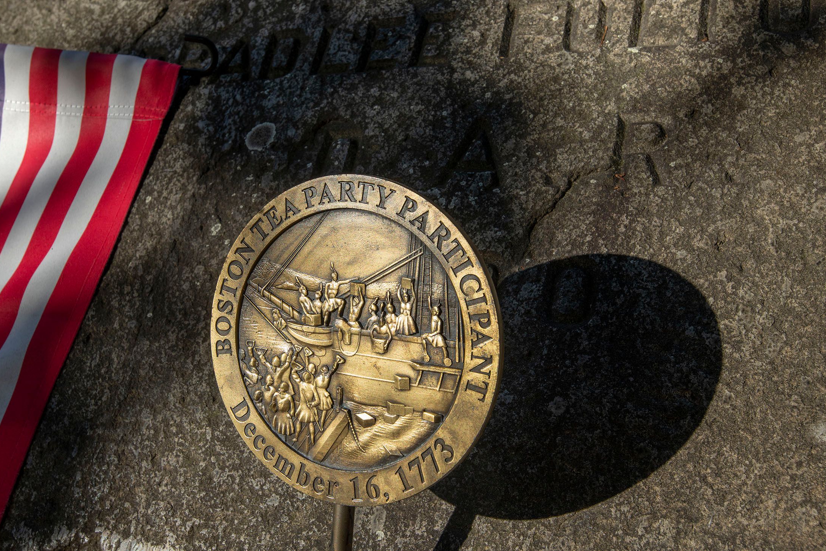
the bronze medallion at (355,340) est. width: 8 inches.
